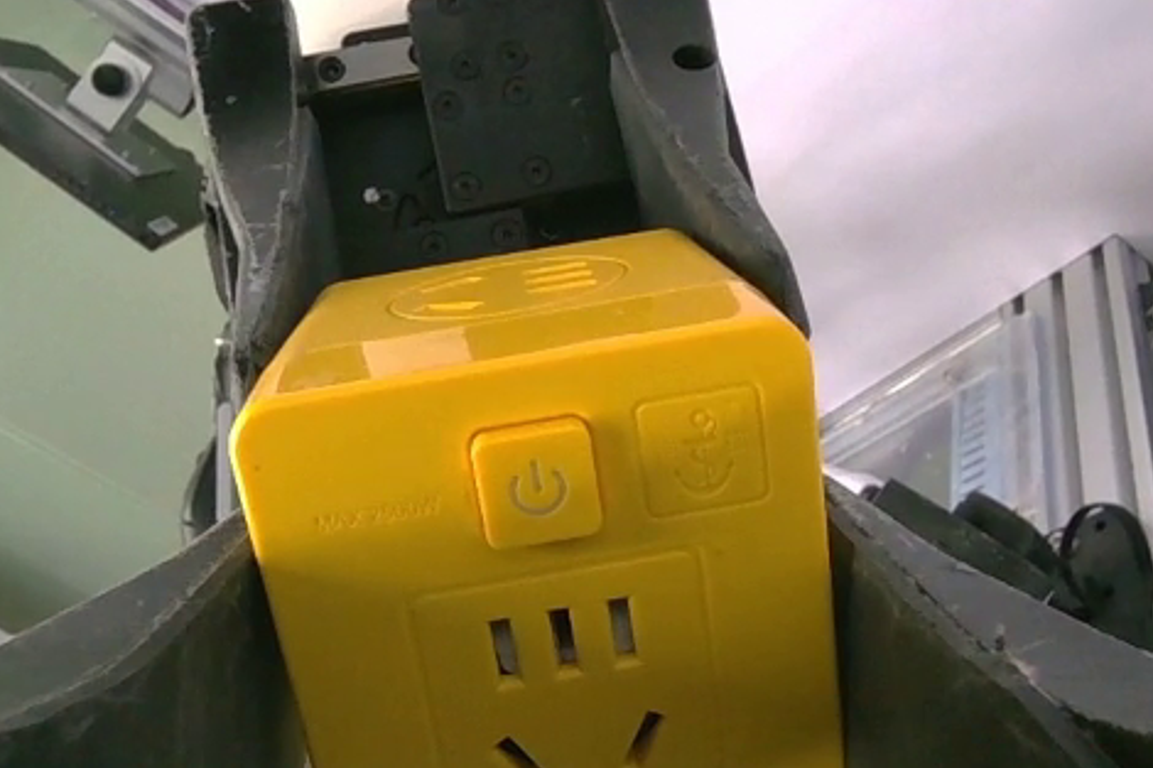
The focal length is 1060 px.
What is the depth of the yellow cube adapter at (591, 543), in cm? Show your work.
Physical size ≈ 5.4 cm
Edge pixels: (271, 600), (824, 503)
Size in the image = sqrt((824 - 271)^2 + (600 - 503)^2) = 561 px
Depth = focal length * physical size / size in the image = 1060 * 5.4 / 561 = 10.2 cm
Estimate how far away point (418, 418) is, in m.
0.10
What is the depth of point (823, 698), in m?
0.07
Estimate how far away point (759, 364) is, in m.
0.10
